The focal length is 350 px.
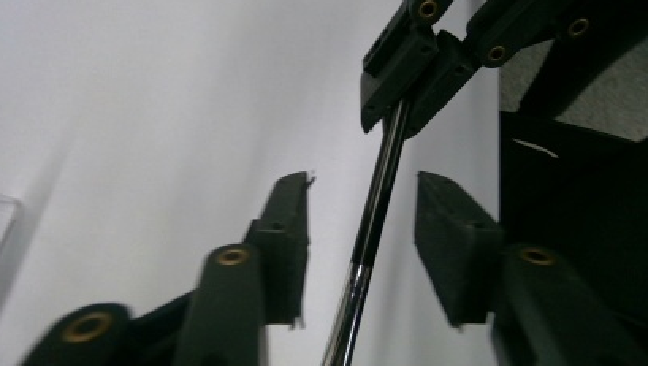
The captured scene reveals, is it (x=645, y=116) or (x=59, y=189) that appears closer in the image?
(x=59, y=189)

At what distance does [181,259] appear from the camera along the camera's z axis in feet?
0.692

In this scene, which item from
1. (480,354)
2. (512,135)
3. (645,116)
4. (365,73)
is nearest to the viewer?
(365,73)

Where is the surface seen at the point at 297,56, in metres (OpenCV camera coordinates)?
(-0.020, -0.095, 0.256)

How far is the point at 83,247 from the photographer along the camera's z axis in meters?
0.213

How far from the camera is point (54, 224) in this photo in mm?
217

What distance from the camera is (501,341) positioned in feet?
0.220

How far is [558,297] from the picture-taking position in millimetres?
57

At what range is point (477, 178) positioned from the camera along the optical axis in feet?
0.746

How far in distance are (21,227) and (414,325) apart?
0.819 ft

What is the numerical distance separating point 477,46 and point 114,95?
0.242 meters

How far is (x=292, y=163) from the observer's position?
23.1 cm

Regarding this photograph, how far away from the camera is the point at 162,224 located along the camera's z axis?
21.8cm

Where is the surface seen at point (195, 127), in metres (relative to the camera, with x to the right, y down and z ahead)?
(-0.089, -0.039, 0.238)

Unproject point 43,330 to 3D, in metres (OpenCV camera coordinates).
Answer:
(-0.161, 0.085, 0.198)

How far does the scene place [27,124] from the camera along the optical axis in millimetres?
238

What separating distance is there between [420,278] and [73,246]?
21.4 cm

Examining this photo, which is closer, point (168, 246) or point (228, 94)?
point (168, 246)

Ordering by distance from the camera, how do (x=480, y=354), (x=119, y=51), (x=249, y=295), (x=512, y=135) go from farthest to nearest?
(x=512, y=135) → (x=119, y=51) → (x=480, y=354) → (x=249, y=295)

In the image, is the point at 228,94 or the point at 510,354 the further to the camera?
the point at 228,94

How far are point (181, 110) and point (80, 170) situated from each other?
7.7 centimetres

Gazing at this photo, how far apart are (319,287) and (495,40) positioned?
15.7 cm

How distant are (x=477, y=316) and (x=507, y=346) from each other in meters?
0.011
